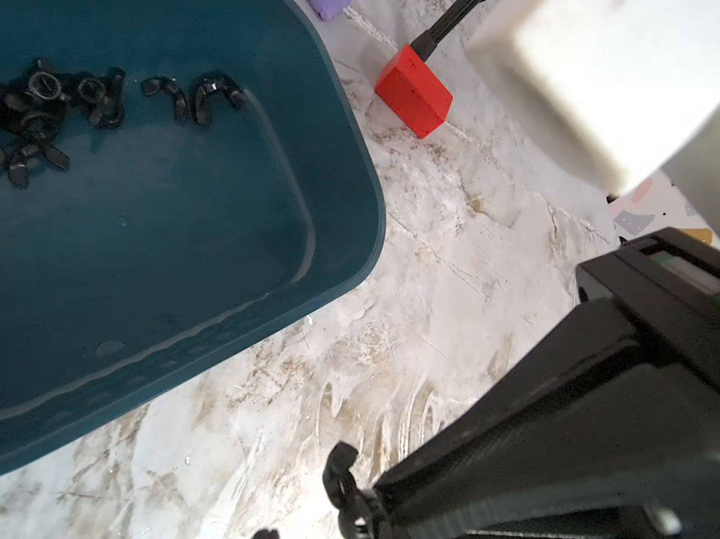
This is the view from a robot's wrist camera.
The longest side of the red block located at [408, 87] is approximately 6.0 centimeters.
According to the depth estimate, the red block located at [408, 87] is 30.9 centimeters from the camera.
